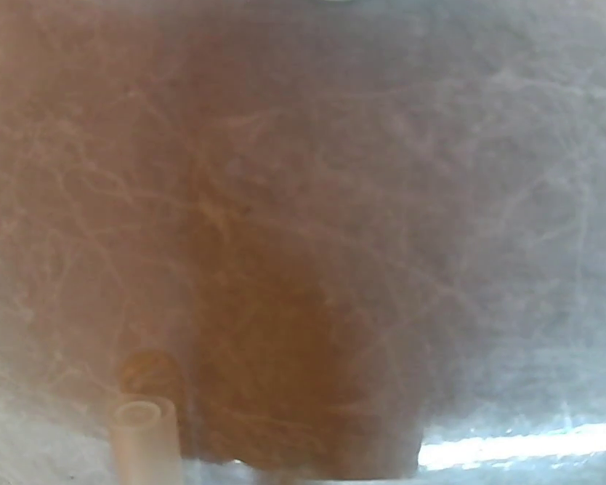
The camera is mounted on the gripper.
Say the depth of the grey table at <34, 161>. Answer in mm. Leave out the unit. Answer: 91
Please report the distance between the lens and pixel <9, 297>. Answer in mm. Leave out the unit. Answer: 98
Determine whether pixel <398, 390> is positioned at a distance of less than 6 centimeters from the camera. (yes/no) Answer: no
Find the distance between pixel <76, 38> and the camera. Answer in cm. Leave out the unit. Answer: 8.5
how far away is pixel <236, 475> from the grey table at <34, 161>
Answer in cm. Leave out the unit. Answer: 8.3
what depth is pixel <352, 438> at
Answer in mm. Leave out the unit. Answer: 97
